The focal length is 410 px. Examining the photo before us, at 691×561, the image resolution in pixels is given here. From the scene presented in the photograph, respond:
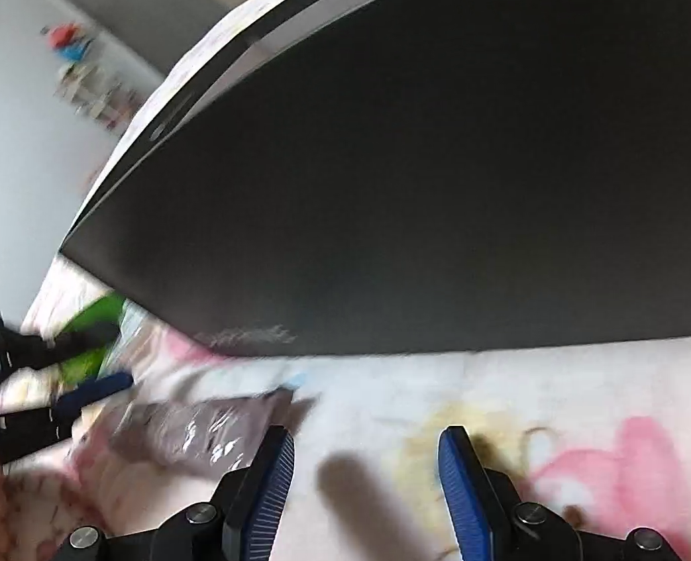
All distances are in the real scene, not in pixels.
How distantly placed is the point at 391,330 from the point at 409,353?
0.057 ft

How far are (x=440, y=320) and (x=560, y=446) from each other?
54 millimetres

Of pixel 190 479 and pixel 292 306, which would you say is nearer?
pixel 292 306

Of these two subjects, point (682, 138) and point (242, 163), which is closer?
point (682, 138)

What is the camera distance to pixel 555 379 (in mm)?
113

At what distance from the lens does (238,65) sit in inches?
11.04

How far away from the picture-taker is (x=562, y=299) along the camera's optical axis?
9.9 cm

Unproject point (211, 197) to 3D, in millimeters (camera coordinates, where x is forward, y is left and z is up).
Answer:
(102, 35, 23)

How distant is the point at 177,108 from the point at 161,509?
239mm

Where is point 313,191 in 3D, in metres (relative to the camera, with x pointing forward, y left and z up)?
(0.092, 0.007, 0.020)

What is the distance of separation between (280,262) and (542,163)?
0.258 feet

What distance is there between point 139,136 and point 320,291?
0.173 meters

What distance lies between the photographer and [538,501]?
9.4 centimetres

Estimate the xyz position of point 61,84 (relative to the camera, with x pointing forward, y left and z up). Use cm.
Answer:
(192.0, 180.0, 131.1)

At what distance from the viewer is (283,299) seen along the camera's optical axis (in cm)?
14.1

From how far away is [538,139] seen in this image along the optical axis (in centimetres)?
6.3

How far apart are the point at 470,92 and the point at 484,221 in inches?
1.26

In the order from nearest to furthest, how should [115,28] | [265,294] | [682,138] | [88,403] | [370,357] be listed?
[682,138]
[265,294]
[370,357]
[88,403]
[115,28]

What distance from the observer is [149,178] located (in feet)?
0.332

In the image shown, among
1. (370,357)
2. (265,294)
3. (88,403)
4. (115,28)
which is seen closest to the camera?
(265,294)

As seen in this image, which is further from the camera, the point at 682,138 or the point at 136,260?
the point at 136,260

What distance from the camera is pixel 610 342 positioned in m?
0.107

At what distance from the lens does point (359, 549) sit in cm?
11.5
